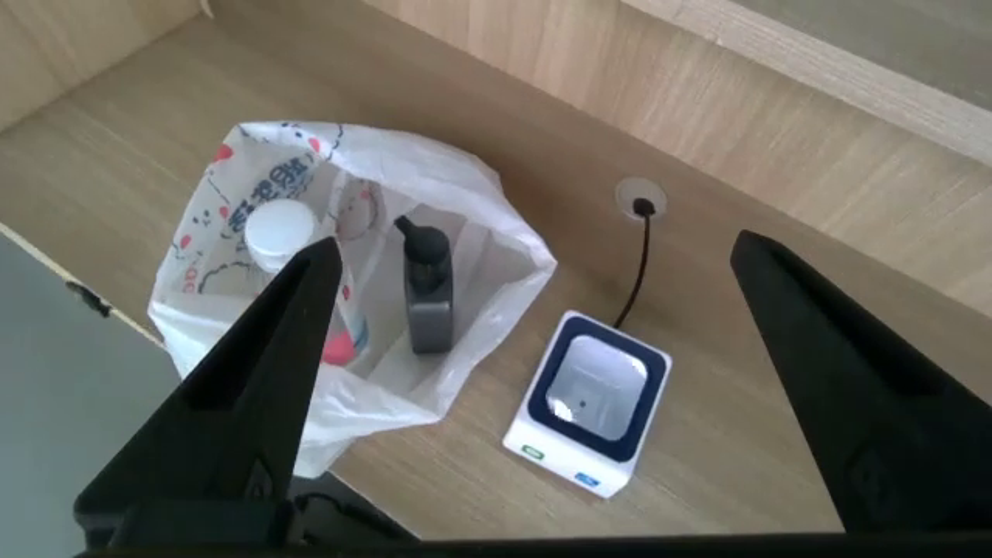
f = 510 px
[INFO] the pump bottle at column 425, row 295 span across: 3 centimetres.
[INFO] depth to the bag at column 484, row 323: 40 centimetres.
[INFO] real distance the bag at column 484, row 323 to the white barcode scanner at column 589, row 403: 10 centimetres.
